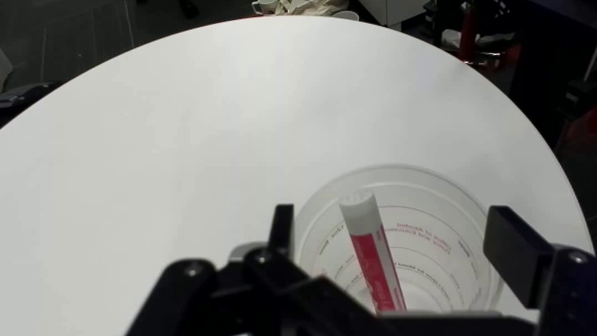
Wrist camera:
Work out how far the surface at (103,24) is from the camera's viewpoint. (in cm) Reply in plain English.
Along the camera's viewing axis, the surface at (103,24) is 198.8 cm out.
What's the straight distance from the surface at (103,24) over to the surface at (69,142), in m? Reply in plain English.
Measured in 3D, the distance from the surface at (103,24) to the surface at (69,142) is 1.803 m.
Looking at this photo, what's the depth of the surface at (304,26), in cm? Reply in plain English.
The estimated depth of the surface at (304,26) from the camera is 48.8 cm.
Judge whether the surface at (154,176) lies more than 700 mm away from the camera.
nope
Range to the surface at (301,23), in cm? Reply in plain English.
From where the picture was taken, the surface at (301,23) is about 49.2 cm away.
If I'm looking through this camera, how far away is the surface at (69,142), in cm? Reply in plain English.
The depth of the surface at (69,142) is 45.2 cm.
